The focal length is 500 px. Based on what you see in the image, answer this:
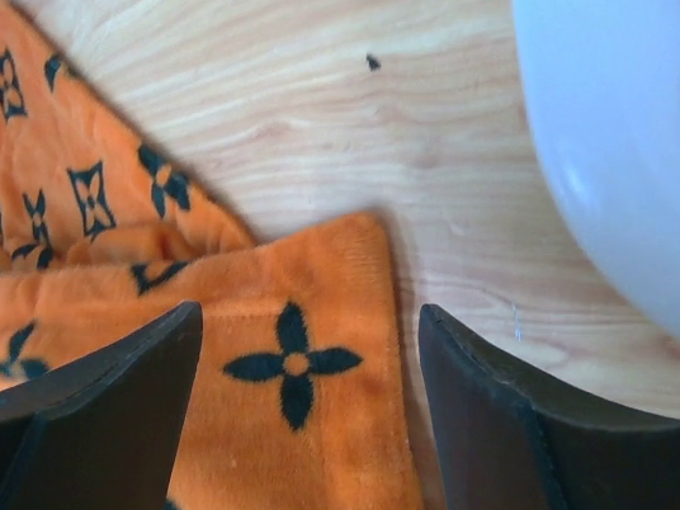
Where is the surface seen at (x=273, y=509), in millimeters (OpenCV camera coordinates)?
(-26, 99, 190)

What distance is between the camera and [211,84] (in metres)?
0.245

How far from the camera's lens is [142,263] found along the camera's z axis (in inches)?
10.58

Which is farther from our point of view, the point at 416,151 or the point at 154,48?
the point at 154,48

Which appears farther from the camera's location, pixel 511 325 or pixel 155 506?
pixel 511 325

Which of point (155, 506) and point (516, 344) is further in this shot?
point (516, 344)

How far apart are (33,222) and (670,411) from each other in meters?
0.426

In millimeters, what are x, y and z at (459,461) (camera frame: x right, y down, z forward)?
(25, 43, 102)

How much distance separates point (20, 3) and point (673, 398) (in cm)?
44.9

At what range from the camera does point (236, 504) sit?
0.625 ft

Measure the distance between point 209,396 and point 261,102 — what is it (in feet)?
0.435

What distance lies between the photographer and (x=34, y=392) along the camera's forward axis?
8.0cm

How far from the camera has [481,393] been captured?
8.8 centimetres

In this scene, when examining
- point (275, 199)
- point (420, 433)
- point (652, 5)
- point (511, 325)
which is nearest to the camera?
point (652, 5)

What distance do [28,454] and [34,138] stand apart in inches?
14.44

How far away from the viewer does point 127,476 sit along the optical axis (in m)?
0.094

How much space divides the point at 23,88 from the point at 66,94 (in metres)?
0.076

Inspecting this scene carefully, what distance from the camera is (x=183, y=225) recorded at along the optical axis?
0.266 metres

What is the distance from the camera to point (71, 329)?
24.0 cm

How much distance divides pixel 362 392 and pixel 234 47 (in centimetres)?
16.8

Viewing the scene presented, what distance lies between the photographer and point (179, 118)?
265 millimetres

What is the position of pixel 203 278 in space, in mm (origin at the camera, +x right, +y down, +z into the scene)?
(-61, 10, 218)

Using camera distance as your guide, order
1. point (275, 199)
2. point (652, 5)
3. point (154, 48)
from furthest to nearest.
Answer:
point (154, 48), point (275, 199), point (652, 5)
